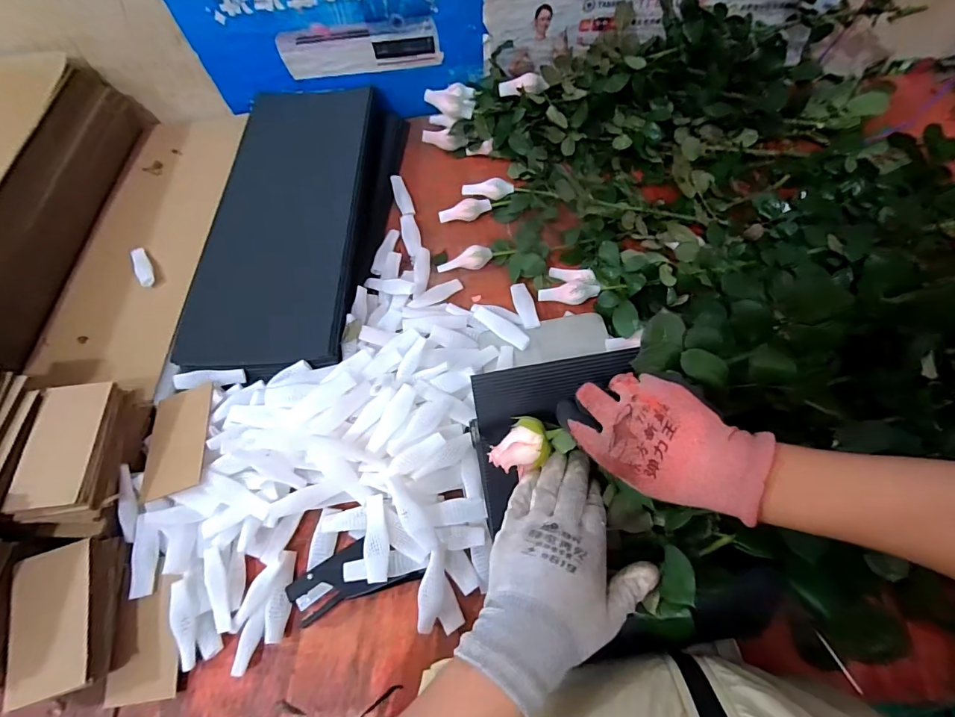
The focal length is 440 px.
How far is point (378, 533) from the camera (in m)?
0.473
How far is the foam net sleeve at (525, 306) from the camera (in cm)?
62.9
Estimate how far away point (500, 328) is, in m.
0.600
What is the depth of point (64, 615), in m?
0.445
